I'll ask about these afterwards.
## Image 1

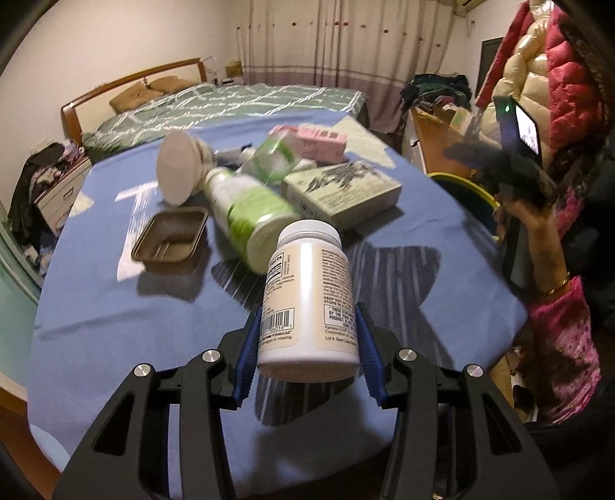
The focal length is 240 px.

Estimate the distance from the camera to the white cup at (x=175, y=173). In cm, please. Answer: About 24.4 centimetres
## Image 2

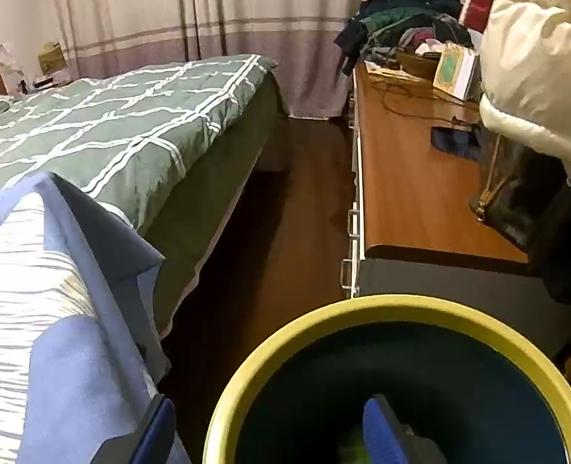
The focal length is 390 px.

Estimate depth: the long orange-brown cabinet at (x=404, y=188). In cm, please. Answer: About 67.4 centimetres
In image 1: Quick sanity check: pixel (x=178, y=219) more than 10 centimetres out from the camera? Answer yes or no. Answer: Yes
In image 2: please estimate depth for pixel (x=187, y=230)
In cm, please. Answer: About 97.1 centimetres
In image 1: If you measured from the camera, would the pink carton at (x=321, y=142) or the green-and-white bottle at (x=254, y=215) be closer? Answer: The green-and-white bottle
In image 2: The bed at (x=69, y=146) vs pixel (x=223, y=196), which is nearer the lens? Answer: The bed at (x=69, y=146)
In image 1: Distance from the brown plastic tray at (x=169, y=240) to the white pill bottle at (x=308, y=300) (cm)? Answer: About 19.6 centimetres
